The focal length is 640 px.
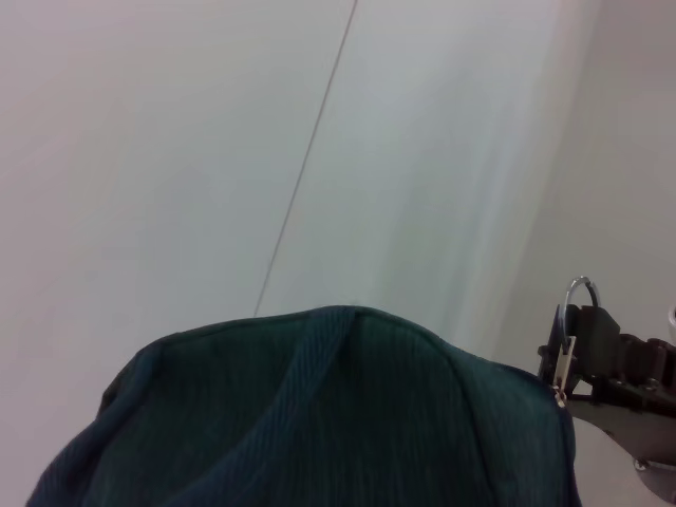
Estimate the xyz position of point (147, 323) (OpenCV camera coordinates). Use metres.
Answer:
(-0.144, 0.053, 0.507)

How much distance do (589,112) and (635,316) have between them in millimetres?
443

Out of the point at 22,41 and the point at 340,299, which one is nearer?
the point at 22,41

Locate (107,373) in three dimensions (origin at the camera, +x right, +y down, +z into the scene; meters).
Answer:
(-0.168, 0.088, 0.485)

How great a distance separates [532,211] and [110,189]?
111.8 centimetres

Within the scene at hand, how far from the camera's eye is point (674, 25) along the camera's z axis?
4.203 feet

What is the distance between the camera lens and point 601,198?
1.387 metres

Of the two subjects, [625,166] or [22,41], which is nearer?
[22,41]

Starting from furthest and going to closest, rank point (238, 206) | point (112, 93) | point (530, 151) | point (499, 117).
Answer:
point (530, 151) → point (499, 117) → point (238, 206) → point (112, 93)

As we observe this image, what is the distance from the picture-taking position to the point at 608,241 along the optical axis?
54.16 inches

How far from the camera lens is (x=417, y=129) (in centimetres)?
81.9

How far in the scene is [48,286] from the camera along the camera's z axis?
42.3 centimetres

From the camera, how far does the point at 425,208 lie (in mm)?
908

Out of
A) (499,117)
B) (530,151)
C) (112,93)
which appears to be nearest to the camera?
(112,93)

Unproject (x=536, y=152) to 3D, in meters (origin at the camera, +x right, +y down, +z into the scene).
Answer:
(0.409, -0.208, 1.294)

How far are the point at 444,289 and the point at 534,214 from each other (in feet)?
1.534

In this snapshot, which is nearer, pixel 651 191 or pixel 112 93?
pixel 112 93

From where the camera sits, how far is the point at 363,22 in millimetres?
647

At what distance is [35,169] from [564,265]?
122.6cm

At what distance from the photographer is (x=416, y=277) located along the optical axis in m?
0.950

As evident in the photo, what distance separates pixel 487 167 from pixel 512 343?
0.507 meters

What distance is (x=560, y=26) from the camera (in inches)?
47.23

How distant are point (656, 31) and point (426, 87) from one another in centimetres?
76.5
